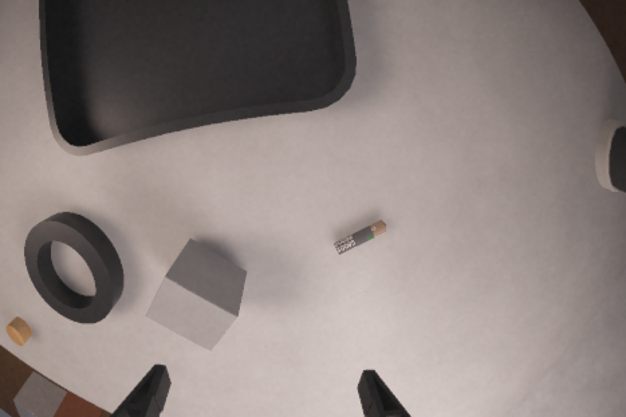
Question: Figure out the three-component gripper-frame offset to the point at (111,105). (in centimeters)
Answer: left 12.3, up 12.2 and forward 13.8

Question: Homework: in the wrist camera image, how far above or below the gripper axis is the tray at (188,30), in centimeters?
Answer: up 17.3

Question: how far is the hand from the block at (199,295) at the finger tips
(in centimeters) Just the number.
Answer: 8.9

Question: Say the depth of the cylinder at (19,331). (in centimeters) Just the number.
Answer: 28.6

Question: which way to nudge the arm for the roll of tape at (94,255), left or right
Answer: left

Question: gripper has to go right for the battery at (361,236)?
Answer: Yes.

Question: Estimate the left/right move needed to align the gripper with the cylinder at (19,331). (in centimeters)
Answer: left 34.0

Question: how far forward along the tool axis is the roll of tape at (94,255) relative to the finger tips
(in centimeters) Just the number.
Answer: 11.8

